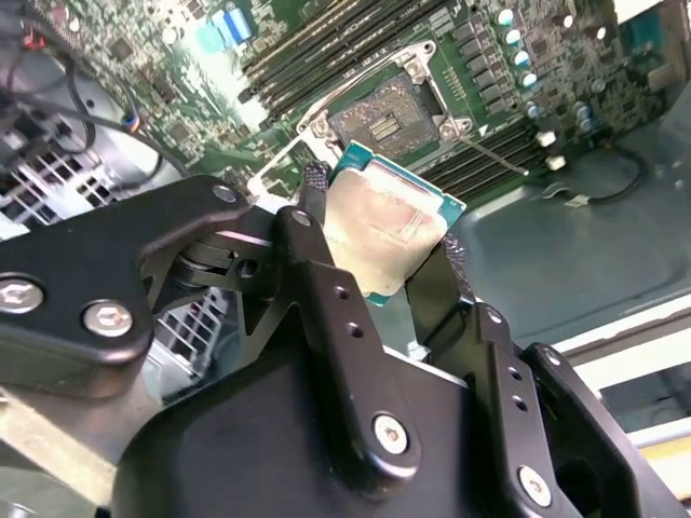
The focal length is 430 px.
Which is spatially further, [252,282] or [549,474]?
[252,282]

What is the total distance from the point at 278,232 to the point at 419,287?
0.063 metres

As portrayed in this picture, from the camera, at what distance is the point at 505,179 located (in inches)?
12.06

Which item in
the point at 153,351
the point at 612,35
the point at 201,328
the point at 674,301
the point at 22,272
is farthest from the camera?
the point at 201,328

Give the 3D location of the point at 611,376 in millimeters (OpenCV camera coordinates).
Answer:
(130, 58, 206)

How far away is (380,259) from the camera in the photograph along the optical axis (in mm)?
151

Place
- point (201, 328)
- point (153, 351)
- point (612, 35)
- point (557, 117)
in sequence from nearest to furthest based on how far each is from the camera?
point (612, 35), point (557, 117), point (153, 351), point (201, 328)

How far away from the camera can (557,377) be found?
105 millimetres

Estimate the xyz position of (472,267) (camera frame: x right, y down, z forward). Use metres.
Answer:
(0.085, 0.007, 0.282)

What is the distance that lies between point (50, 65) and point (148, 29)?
0.075 metres

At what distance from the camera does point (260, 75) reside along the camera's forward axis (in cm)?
26.7

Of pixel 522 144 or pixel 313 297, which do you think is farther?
pixel 522 144

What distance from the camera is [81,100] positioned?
27.9 cm

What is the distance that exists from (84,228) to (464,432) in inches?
3.07

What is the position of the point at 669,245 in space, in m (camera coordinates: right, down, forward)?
(0.163, -0.006, 0.212)

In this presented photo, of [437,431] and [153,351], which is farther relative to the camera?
[153,351]

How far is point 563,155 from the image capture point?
0.967 feet

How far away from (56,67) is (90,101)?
1.09 inches

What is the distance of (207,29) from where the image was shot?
253mm

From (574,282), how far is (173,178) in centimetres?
28.7

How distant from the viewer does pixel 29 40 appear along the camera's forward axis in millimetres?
256

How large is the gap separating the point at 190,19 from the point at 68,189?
14.5 centimetres

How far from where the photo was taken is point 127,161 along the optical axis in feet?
1.061
